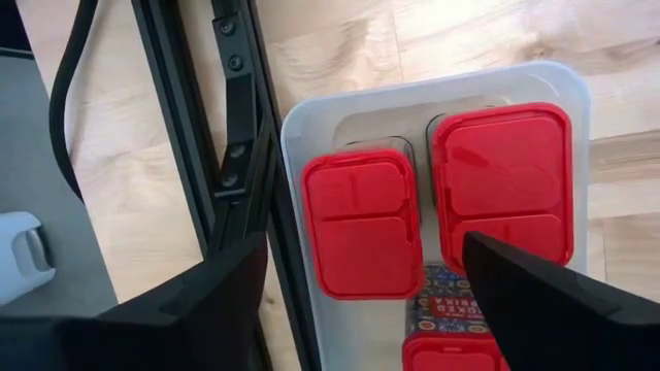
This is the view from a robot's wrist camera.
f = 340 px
How far is the surface at (565,338) from me, looking through this camera? approximately 6.4 cm
Is distance camera to the surface at (273,23) smaller than 9 cm? Return a boolean. false
how far past the surface at (172,285) is the surface at (579,43), depth-wise approximately 11.0 cm
Is it the surface at (547,309) or the surface at (300,114) that's farther from the camera? the surface at (300,114)
